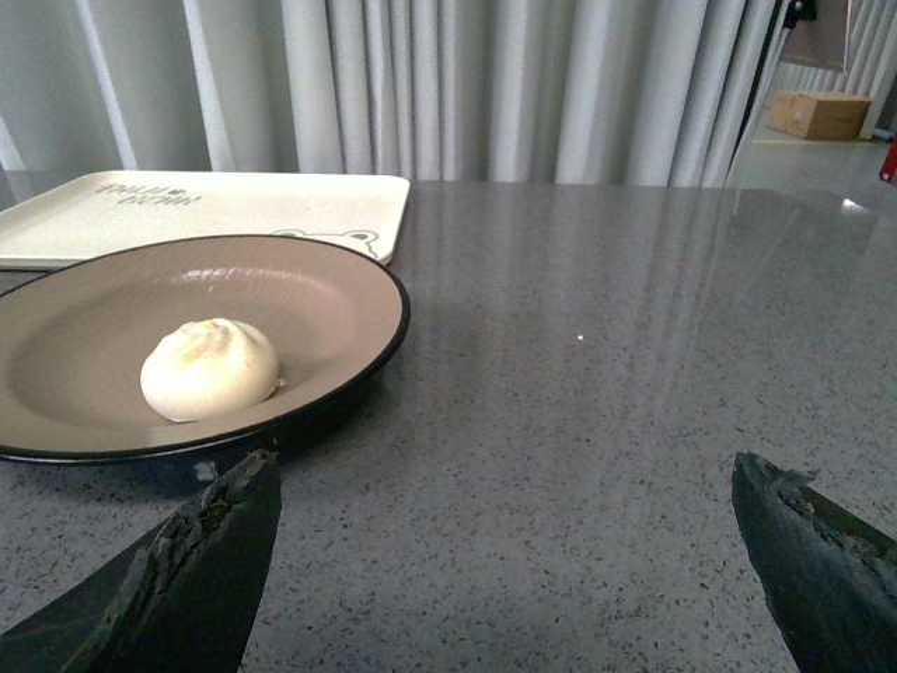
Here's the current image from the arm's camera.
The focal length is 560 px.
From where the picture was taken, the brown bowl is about 29.8 cm away.
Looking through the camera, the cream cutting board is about 57.0 cm away.
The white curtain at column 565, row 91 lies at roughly 68.6 cm from the camera.
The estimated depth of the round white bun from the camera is 23.4 cm.
